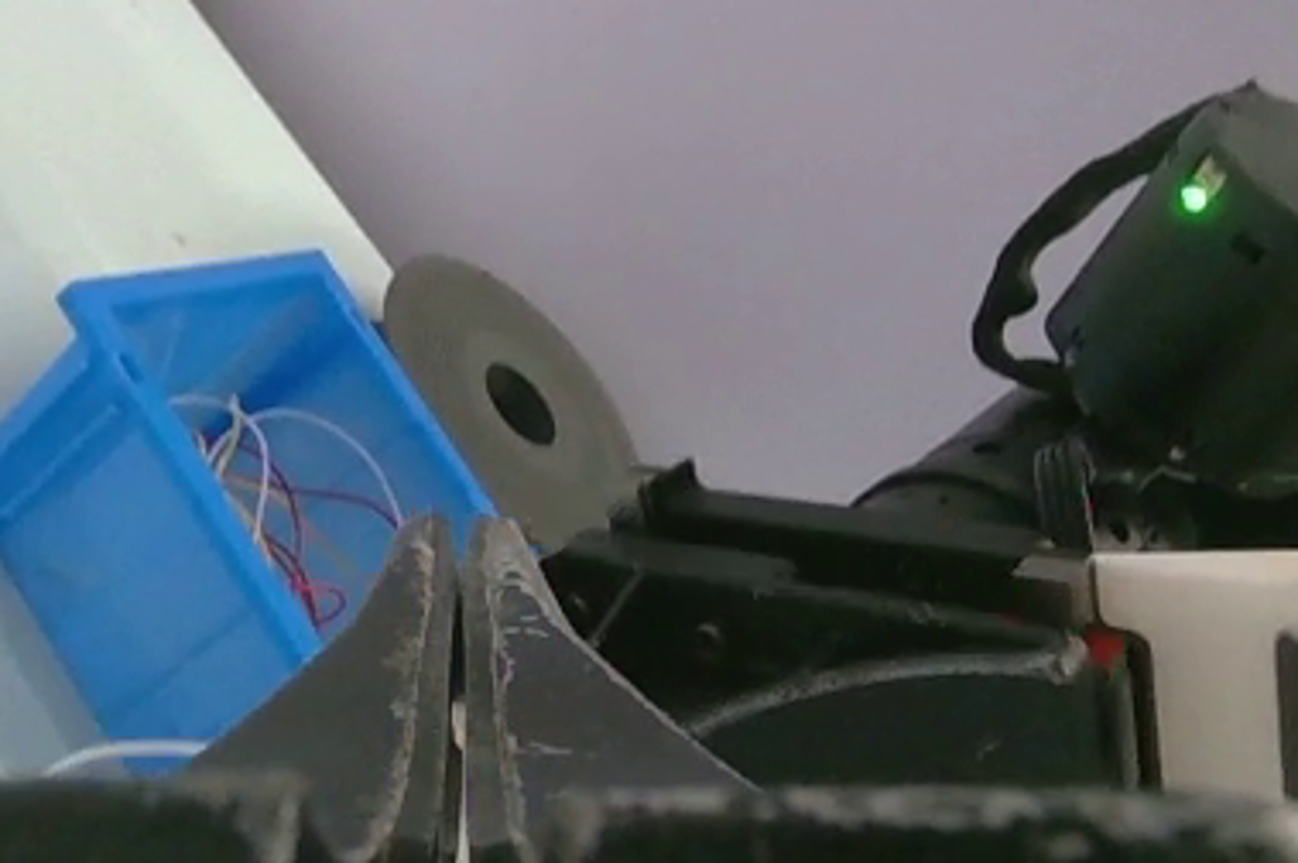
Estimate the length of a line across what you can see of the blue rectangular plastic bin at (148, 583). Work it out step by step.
True span ~ 17.5 cm
Edges: (26, 594), (382, 344)
Apparent span = sqrt((382 - 26)**2 + (594 - 344)**2) = 435 px
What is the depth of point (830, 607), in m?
0.209
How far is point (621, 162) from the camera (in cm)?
85.4
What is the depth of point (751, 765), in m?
0.203
